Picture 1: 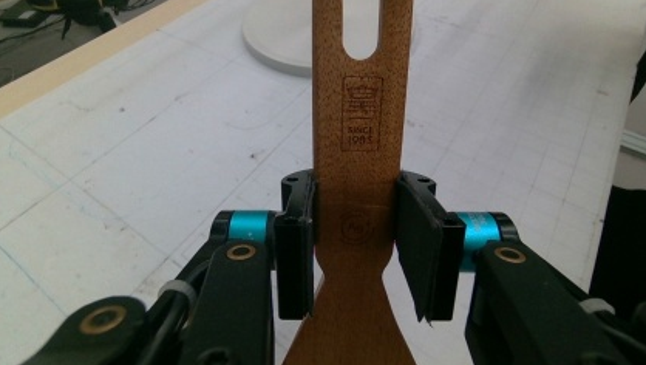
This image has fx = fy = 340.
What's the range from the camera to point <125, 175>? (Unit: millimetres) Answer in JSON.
{"answer_mm": 283}
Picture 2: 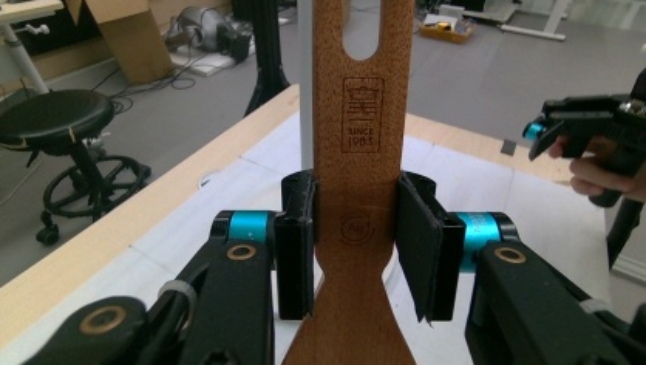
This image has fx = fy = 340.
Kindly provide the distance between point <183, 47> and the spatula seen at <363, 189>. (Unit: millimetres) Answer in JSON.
{"answer_mm": 2702}
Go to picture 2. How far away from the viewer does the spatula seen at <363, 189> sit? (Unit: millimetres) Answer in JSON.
{"answer_mm": 93}
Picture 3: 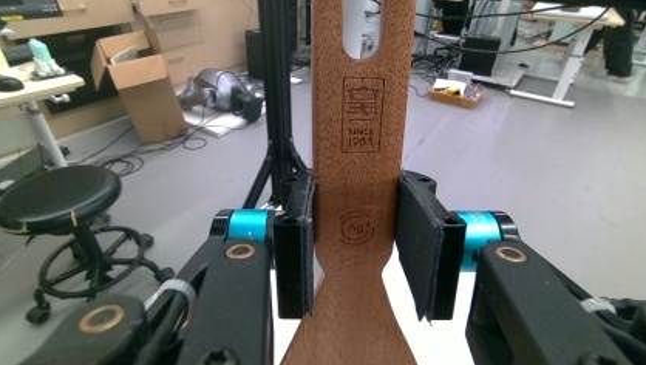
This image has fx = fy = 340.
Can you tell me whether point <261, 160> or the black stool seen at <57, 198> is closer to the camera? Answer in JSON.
{"answer": "black stool seen at <57, 198>"}
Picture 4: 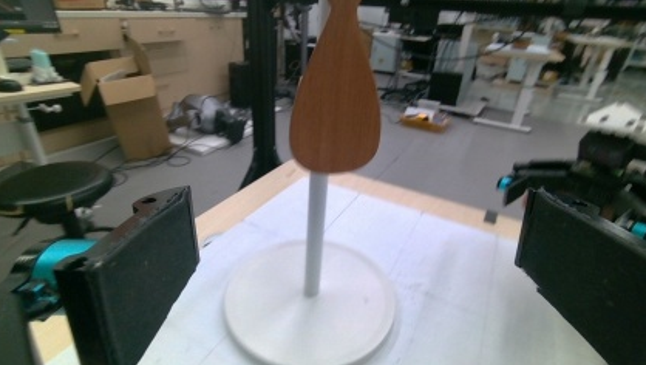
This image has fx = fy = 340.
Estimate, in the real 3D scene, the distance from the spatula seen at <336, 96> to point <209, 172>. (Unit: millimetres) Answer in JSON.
{"answer_mm": 1965}
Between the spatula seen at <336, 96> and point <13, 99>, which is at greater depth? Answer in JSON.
{"answer": "point <13, 99>"}
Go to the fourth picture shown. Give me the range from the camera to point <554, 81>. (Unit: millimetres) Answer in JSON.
{"answer_mm": 4007}
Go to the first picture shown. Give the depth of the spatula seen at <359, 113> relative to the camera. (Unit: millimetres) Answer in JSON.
{"answer_mm": 86}
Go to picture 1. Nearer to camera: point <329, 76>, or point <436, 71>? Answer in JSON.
{"answer": "point <329, 76>"}
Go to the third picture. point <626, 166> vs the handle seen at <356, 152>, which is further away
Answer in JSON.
{"answer": "point <626, 166>"}
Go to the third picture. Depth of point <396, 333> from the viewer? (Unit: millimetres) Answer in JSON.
{"answer_mm": 102}
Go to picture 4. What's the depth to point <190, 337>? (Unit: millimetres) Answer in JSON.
{"answer_mm": 365}
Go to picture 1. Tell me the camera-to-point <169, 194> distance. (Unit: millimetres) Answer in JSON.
{"answer_mm": 271}
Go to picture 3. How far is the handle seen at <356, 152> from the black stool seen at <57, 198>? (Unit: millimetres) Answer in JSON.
{"answer_mm": 1168}
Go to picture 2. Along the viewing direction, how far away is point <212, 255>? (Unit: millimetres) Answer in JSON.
{"answer_mm": 73}
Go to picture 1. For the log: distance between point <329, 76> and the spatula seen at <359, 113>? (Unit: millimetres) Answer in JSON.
{"answer_mm": 12}
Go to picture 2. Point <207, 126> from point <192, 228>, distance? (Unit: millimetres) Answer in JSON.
{"answer_mm": 1454}
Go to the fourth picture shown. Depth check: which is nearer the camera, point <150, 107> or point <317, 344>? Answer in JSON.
{"answer": "point <317, 344>"}
